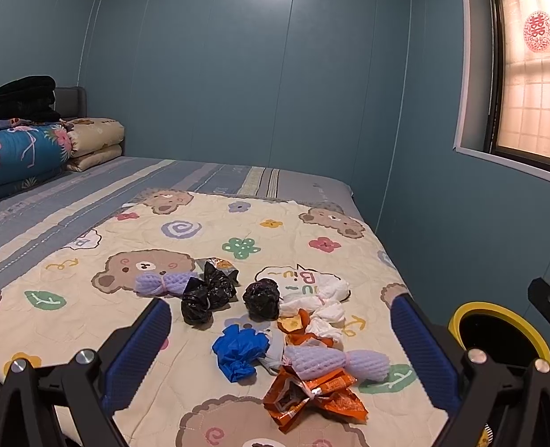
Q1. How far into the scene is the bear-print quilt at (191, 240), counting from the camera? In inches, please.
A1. Roughly 27.2 inches.

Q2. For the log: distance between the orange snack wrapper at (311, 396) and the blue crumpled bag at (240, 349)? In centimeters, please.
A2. Looks like 11.9 centimeters.

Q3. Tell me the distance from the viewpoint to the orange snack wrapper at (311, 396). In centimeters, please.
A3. Roughly 26.4 centimeters from the viewpoint.

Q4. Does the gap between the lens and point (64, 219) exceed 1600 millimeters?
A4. no

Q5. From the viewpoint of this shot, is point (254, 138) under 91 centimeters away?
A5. no

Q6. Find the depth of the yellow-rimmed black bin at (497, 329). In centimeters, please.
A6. I'd say 43.2 centimeters.

